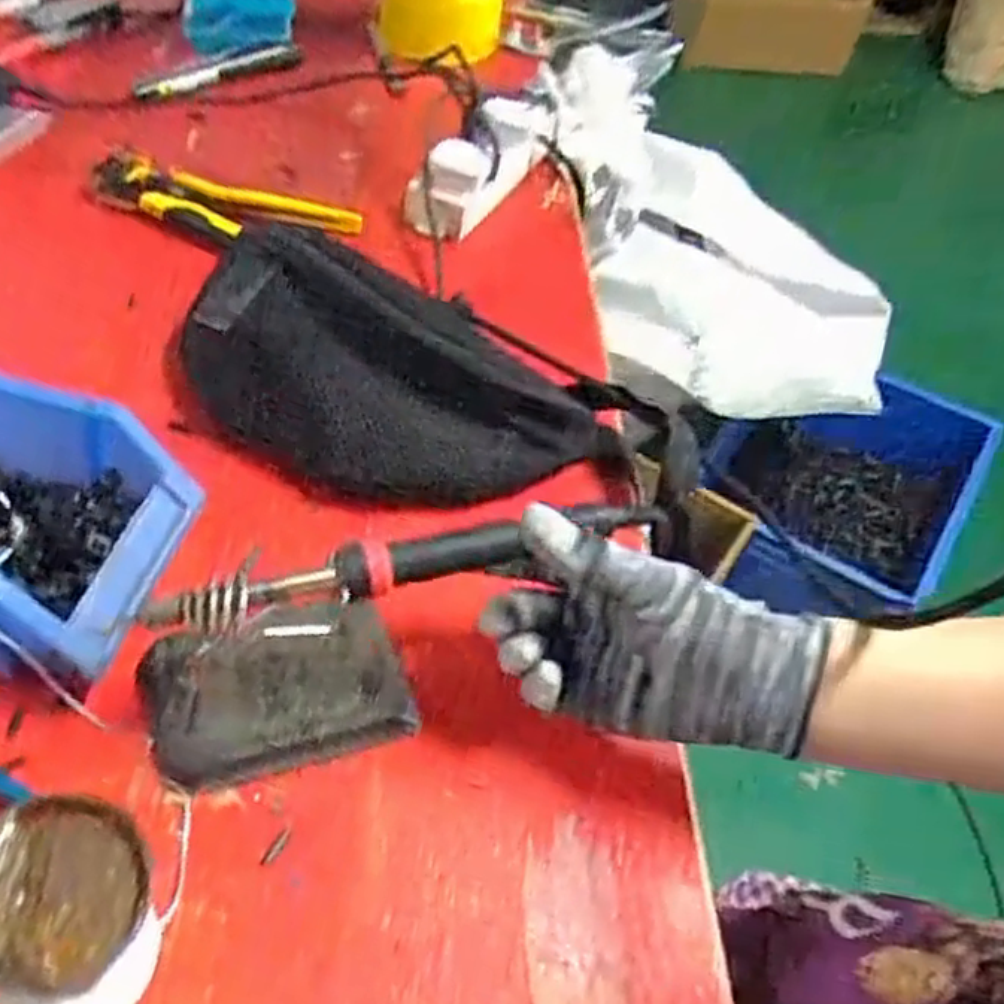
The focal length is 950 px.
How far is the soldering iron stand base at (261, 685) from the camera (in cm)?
45.1
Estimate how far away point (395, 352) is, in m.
0.506
